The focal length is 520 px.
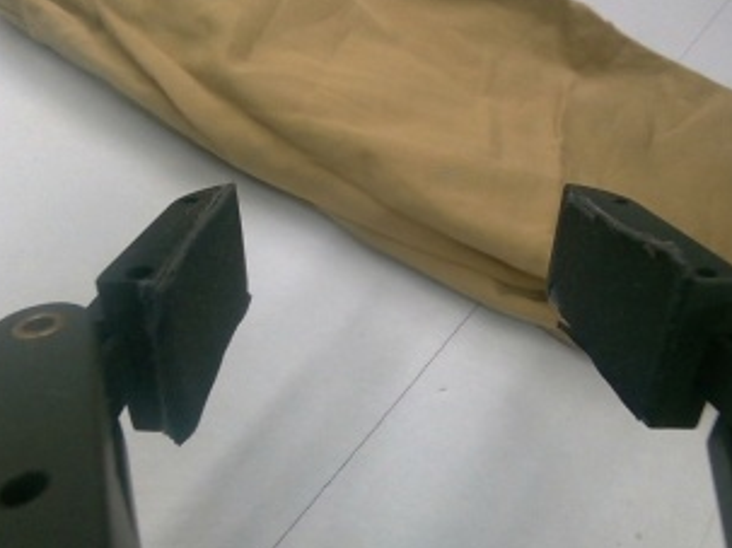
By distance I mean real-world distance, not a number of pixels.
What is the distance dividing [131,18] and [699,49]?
0.897ft

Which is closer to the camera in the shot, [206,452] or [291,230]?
[206,452]

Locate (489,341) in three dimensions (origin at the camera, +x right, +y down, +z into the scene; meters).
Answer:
(0.041, 0.022, 0.174)

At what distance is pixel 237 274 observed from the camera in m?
0.108

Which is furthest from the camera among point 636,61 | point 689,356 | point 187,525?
point 636,61

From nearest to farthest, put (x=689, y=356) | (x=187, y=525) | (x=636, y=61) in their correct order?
(x=689, y=356) → (x=187, y=525) → (x=636, y=61)

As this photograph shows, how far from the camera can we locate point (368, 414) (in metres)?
0.155

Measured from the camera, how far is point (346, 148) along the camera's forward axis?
6.92 inches

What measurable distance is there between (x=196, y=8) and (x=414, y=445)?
0.560 feet

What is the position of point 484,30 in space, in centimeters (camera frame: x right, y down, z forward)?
(5.3, -10.9, 23.3)

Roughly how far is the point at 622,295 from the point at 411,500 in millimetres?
87

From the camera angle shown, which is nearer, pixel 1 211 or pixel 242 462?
pixel 242 462

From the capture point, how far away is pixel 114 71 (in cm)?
18.9

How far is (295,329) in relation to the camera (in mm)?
165

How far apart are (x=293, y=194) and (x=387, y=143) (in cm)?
3.8

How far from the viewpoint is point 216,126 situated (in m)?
0.181

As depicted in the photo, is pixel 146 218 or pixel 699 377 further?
pixel 146 218

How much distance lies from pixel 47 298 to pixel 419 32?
0.178 metres

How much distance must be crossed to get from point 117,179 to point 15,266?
4.4 centimetres

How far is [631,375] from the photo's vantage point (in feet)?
0.287

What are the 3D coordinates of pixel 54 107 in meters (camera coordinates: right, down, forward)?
(-0.118, -0.063, 0.195)

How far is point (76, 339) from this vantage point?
70 mm

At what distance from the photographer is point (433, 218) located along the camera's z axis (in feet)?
0.575
